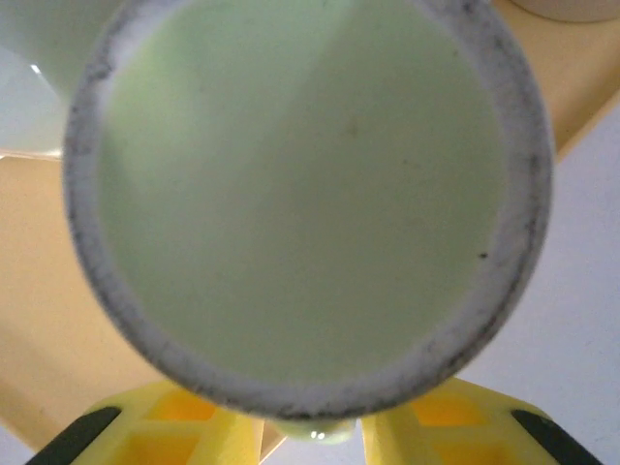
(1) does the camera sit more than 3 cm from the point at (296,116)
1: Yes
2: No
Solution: 1: Yes
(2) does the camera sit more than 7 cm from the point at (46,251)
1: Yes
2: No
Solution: 1: Yes
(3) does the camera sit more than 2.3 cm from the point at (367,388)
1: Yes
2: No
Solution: 1: Yes
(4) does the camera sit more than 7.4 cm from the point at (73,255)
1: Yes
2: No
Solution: 1: Yes
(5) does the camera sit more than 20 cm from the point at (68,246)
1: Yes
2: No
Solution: 2: No
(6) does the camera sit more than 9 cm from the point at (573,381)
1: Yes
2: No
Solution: 1: Yes
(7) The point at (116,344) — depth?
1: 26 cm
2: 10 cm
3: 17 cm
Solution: 3: 17 cm
